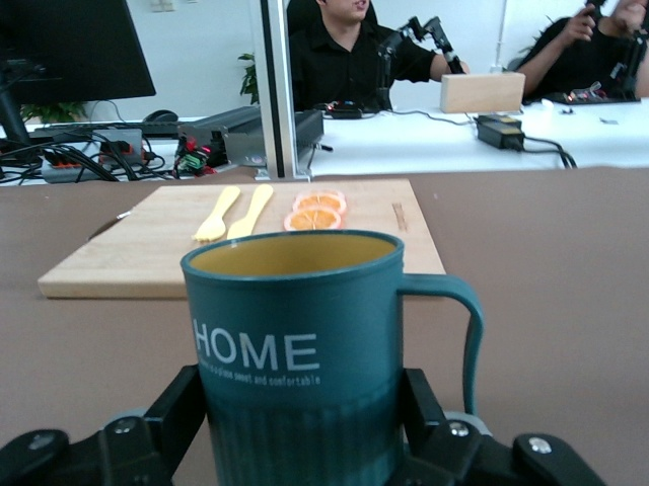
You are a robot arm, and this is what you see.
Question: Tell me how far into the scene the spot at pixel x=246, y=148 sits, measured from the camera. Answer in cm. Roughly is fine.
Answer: 68 cm

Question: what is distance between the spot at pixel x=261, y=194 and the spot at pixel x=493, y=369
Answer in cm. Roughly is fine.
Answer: 31 cm

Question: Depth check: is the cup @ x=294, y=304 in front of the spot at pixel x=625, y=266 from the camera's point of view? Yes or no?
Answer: yes

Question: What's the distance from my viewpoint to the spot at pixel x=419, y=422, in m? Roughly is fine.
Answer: 0.12 m

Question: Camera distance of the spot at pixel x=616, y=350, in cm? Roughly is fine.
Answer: 24 cm

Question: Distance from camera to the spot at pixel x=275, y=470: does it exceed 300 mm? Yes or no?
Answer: no

